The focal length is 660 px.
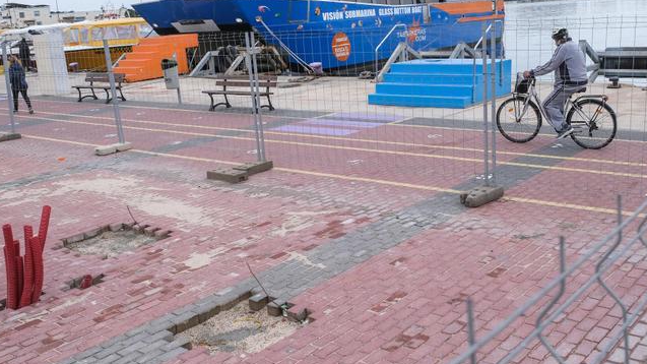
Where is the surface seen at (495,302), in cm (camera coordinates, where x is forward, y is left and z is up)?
(491, -127, -89)

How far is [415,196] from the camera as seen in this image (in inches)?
307

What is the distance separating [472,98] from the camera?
14.3 metres

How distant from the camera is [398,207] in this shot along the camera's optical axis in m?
7.42

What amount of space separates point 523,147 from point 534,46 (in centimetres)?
2667

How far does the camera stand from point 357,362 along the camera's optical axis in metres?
4.24

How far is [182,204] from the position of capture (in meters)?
8.19

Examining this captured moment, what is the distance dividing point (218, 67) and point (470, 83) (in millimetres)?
13091

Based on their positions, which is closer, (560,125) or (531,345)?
(531,345)

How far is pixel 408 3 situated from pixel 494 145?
21.5m

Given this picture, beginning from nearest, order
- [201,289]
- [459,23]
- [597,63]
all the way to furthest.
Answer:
[201,289] < [597,63] < [459,23]

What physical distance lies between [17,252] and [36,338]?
3.07 feet

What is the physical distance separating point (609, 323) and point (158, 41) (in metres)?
23.4

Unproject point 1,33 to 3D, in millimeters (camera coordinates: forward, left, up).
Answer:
(43684, 21083, 9757)

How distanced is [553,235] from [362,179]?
123 inches

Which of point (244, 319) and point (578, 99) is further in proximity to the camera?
point (578, 99)

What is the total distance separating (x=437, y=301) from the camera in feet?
16.4

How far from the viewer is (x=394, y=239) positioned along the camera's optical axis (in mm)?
6416

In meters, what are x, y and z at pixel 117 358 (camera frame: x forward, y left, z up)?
(4.56, 1.40, -1.19)

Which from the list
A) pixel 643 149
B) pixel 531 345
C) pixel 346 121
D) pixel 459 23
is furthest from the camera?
pixel 459 23

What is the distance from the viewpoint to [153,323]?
16.4 feet

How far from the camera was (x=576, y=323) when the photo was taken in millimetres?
4512

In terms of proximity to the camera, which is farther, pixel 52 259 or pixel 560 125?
pixel 560 125
